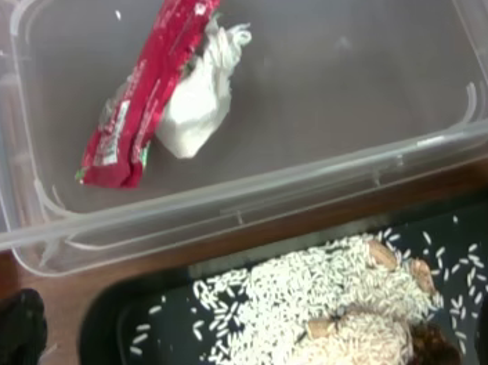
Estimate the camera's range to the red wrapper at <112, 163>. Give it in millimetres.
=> Measured from the camera, the red wrapper at <112, 163> is 212 millimeters away.
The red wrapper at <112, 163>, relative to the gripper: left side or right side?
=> Relative to the gripper, the red wrapper at <112, 163> is on the left.
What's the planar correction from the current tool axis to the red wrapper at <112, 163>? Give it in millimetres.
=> To line the gripper up with the red wrapper at <112, 163> in its own frame, it should move 70 millimeters to the left and 24 millimeters down.
